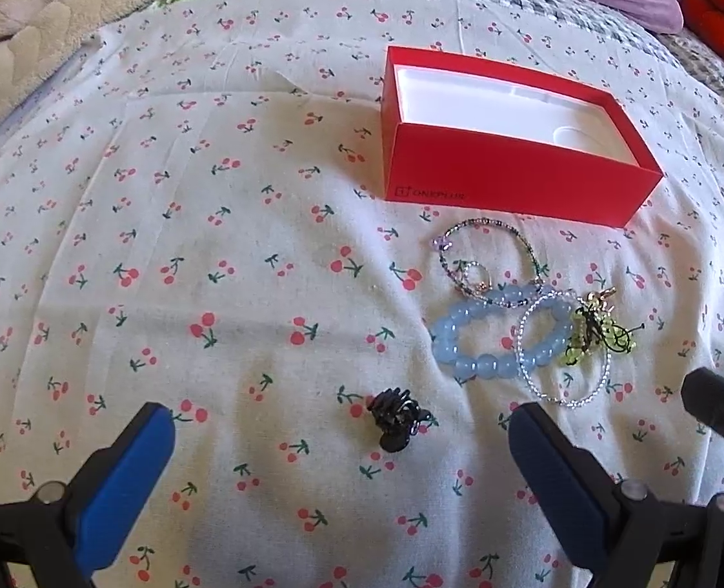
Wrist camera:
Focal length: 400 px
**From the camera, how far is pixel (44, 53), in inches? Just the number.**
11.8

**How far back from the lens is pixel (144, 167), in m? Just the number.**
0.230

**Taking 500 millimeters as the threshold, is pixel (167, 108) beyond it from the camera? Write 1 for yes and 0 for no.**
0

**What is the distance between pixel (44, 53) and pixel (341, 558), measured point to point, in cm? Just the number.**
57.9

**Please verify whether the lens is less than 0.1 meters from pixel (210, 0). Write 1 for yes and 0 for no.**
0

